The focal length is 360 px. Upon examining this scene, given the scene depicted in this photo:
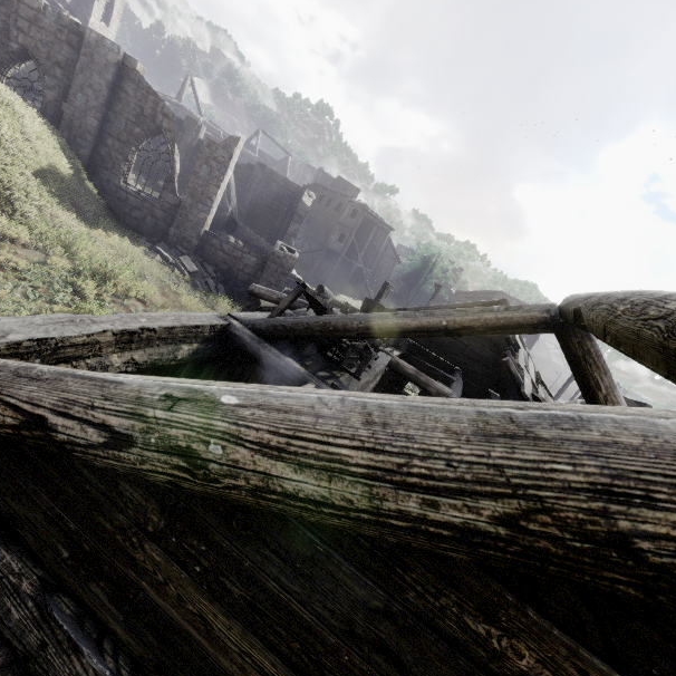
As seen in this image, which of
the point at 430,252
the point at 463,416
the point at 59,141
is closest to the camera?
the point at 463,416

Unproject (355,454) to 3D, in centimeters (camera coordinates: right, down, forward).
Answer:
(4, 30, 92)

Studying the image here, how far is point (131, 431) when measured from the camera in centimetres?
127

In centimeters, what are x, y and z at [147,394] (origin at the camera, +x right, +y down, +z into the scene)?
(-72, 21, 135)

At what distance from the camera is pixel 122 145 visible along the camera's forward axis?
16.2 meters

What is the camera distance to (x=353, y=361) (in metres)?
7.21

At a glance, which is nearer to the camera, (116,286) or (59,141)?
(116,286)

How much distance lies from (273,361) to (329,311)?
1579mm

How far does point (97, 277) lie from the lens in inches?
445

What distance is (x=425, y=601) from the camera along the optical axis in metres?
1.11

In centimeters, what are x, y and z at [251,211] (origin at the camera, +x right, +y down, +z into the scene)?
(-855, -1252, 3557)

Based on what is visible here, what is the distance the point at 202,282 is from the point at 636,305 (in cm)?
1695

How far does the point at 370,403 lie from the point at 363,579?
2.06ft

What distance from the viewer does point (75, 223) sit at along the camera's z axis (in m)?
13.3

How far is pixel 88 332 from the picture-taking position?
4027 millimetres

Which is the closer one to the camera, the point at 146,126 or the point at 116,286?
the point at 116,286

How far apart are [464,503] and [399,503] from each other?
15 cm

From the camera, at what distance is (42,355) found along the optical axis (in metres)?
3.72

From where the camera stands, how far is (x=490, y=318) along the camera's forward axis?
512 cm

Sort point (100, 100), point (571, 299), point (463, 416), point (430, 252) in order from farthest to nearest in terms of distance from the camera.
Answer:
point (430, 252)
point (100, 100)
point (571, 299)
point (463, 416)

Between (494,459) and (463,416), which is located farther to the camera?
(463,416)

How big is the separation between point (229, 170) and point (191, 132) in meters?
14.8

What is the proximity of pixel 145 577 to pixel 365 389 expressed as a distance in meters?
6.76
